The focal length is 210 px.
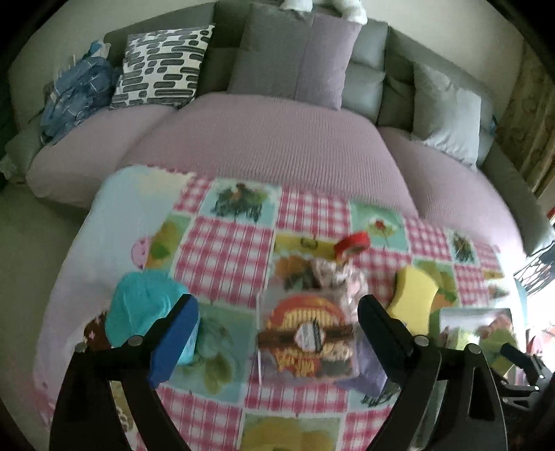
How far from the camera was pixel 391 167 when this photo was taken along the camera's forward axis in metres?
0.501

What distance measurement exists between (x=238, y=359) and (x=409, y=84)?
1085 millimetres

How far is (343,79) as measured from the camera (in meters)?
0.566

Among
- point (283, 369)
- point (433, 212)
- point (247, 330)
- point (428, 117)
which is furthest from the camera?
point (428, 117)

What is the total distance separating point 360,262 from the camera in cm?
30.6

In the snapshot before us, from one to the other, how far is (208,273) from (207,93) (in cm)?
80.4

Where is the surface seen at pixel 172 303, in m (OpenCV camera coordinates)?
(-0.089, 0.055, 0.161)

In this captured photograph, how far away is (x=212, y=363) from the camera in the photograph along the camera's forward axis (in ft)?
0.682

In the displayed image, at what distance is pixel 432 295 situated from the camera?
0.818 ft

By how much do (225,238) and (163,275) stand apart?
5.16 inches

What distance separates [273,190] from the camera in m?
0.364

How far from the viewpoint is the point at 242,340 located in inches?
9.01

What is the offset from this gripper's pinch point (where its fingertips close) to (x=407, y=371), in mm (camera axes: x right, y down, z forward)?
(51, 17, -71)

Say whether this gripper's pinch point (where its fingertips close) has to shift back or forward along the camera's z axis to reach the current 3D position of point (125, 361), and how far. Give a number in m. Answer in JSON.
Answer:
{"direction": "back", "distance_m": 0.074}

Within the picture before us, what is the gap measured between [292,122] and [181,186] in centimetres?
36.6

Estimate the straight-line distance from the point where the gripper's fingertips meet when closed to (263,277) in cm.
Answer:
14.7

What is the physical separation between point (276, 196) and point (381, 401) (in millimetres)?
353

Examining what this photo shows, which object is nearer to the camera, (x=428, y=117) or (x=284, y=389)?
(x=284, y=389)

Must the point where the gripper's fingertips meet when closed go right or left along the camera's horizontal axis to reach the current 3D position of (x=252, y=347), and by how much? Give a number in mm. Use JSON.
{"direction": "left", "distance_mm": 28}

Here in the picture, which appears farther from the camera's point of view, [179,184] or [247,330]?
[179,184]

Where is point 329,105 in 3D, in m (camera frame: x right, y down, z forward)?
(0.184, -0.467, 0.627)

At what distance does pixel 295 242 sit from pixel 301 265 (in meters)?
0.039

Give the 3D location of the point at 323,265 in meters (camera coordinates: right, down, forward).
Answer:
(0.060, 0.035, 0.270)

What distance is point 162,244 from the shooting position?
10.98 inches

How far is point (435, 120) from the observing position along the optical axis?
550 mm

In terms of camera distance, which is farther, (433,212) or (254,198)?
(433,212)

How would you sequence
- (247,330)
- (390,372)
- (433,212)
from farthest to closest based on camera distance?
(433,212), (247,330), (390,372)
